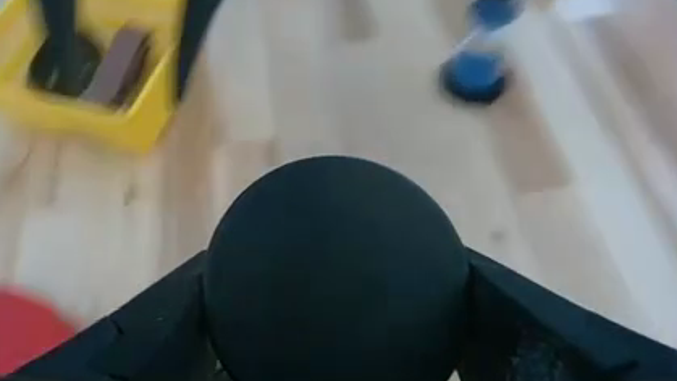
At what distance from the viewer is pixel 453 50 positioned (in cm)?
39.6

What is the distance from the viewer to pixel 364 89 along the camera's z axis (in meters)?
0.379

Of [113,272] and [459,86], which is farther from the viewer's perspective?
[459,86]

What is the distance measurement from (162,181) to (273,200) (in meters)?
0.277

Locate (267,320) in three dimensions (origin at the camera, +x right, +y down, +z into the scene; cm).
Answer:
(-1.1, 2.1, 8.3)

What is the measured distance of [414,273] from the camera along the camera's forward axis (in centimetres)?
8.9

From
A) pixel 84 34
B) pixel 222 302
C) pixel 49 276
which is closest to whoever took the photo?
pixel 222 302

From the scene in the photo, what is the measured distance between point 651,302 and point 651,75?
0.169m

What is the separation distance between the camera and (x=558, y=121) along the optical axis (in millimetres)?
358

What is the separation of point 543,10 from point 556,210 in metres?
0.178

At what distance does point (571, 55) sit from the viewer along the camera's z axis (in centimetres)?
38.9

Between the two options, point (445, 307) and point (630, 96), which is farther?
point (630, 96)

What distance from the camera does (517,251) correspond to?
311 millimetres

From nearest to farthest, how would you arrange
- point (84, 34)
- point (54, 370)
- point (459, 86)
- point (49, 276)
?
point (54, 370)
point (49, 276)
point (459, 86)
point (84, 34)

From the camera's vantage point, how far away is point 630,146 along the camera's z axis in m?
0.346

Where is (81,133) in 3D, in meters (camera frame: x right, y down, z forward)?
(-0.180, -0.040, 0.349)

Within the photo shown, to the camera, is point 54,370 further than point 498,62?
No

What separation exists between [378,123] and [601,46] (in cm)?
17.5

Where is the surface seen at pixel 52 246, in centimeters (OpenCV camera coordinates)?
(-18.4, 3.6, 32.0)

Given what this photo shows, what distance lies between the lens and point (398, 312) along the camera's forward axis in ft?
0.283

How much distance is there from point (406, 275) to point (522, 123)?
298 mm

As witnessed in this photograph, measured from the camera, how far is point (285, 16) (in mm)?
424

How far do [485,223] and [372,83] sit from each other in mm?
132
